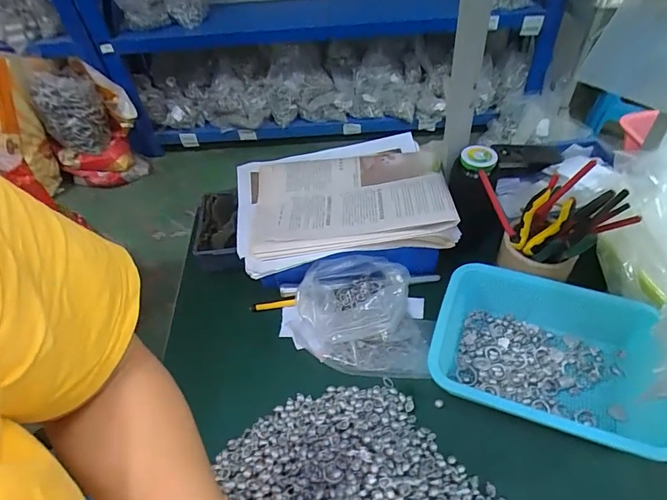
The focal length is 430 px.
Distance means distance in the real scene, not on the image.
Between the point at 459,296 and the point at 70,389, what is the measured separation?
0.463m

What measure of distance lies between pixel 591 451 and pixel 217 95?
258.8cm

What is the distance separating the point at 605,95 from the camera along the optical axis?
1721 mm

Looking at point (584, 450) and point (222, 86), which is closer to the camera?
point (584, 450)

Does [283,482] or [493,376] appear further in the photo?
[493,376]

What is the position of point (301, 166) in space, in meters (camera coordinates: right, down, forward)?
(-0.051, -0.137, 0.707)

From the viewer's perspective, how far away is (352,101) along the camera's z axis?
2121mm

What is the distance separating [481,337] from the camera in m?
0.570

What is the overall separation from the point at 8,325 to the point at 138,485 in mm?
156

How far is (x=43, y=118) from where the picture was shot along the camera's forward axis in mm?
2187

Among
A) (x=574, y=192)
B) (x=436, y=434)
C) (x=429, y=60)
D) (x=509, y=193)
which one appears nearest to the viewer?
(x=436, y=434)

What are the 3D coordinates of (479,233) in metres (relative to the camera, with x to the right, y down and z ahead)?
(0.224, -0.025, 0.644)

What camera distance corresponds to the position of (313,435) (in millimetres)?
488

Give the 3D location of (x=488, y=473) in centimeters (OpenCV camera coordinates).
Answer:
(17.2, 24.8, 46.2)

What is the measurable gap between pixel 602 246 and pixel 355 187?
353mm

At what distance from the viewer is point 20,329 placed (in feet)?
0.669

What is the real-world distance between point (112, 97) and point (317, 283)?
2.249 m

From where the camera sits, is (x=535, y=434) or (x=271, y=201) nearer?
(x=535, y=434)

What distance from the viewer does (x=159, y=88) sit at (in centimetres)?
257.8

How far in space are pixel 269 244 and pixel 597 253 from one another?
447mm

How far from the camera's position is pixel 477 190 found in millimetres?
594

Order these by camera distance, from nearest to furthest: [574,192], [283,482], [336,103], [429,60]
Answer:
1. [283,482]
2. [574,192]
3. [429,60]
4. [336,103]

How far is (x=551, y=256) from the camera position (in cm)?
52.8
